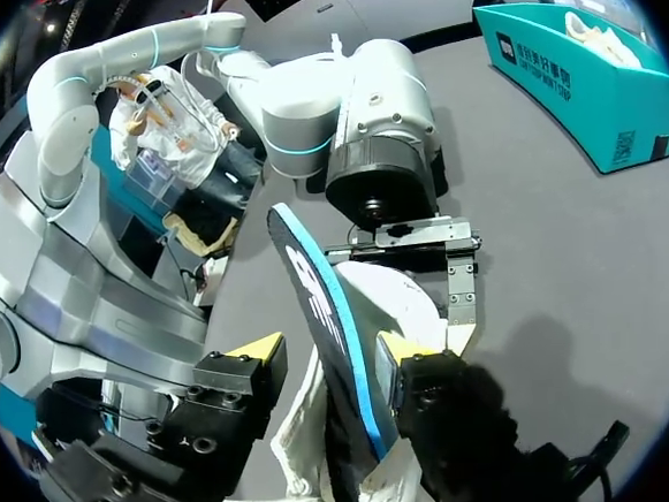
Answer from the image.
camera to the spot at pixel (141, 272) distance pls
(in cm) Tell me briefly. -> Estimated at 56.7 cm.
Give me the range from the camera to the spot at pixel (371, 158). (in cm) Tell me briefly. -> 13.4 cm or so.
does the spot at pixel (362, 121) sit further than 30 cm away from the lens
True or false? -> false
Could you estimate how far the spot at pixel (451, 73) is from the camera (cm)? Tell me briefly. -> Estimated at 38.4 cm.
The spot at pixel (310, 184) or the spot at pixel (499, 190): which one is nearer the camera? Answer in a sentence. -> It looks like the spot at pixel (499, 190) is nearer.
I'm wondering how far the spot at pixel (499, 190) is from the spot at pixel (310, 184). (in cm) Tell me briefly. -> Best guess: 30.7 cm.
